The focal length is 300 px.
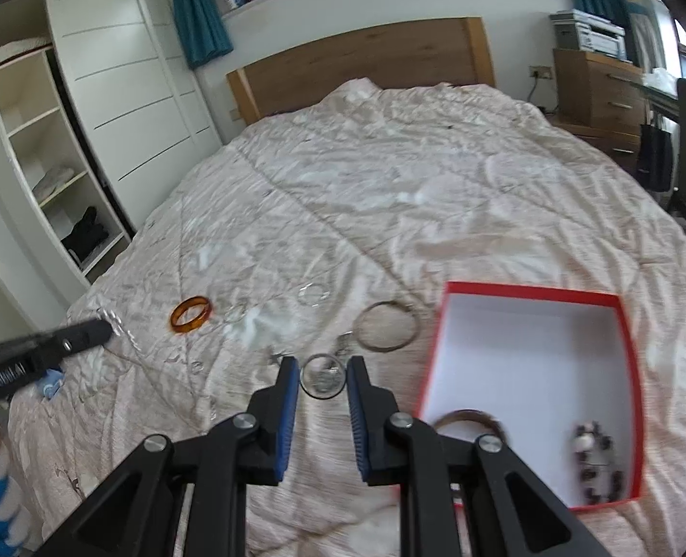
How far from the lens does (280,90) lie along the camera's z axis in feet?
4.95

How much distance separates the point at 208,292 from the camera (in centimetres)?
44.5

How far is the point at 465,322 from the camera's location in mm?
288

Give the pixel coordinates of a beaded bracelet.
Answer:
(593,464)

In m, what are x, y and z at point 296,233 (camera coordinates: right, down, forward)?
(-0.080, -0.079, 0.507)

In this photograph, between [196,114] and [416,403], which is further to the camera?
[196,114]

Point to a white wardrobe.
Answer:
[101,107]

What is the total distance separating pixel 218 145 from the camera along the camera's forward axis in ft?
5.84

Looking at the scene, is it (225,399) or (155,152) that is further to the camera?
(155,152)

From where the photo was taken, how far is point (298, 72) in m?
1.42

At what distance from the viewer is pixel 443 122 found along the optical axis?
2.806 ft

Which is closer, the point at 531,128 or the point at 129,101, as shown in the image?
the point at 531,128

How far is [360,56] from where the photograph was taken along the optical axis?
1313mm

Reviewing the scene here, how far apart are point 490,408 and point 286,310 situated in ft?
0.85

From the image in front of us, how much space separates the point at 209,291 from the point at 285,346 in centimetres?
20.8

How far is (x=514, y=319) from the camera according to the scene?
27.2 cm

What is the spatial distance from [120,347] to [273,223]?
0.37 meters

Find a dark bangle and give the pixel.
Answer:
(469, 416)

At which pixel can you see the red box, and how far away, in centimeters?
[531, 295], 25.6 centimeters

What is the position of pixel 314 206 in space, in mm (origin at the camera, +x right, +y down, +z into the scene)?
(-54, -142, 569)

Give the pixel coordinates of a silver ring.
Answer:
(323, 376)

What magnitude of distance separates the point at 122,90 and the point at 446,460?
5.714 feet
